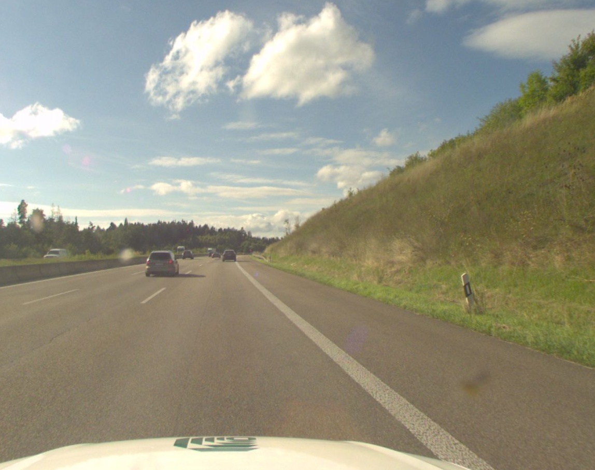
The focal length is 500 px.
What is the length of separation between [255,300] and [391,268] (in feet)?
36.9

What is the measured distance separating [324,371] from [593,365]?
3389 millimetres

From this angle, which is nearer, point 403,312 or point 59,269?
point 403,312

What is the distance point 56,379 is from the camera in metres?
5.51

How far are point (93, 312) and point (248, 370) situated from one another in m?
7.24

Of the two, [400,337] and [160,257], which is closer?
[400,337]

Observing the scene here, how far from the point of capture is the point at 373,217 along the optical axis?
4236cm

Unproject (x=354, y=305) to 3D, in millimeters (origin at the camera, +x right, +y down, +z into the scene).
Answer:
(1364, 1873, 13820)

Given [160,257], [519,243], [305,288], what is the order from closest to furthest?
[519,243] → [305,288] → [160,257]

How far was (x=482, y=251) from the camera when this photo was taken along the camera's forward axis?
18161mm

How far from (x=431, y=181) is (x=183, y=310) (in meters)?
30.3

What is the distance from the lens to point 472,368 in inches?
266

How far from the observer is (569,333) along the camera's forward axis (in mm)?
8667

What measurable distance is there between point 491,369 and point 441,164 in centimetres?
3890

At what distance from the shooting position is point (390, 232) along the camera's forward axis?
2780 centimetres

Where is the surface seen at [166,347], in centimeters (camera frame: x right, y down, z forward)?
(-210, 175, 759)

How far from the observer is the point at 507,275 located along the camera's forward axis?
15606 millimetres

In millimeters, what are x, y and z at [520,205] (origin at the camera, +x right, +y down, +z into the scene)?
(7829, -1021, 20149)

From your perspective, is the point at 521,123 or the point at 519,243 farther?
the point at 521,123

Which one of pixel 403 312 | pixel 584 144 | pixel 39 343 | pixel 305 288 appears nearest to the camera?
pixel 39 343

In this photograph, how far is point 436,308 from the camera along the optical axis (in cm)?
1177

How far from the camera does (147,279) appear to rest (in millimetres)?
26035

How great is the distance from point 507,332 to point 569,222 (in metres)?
7.00
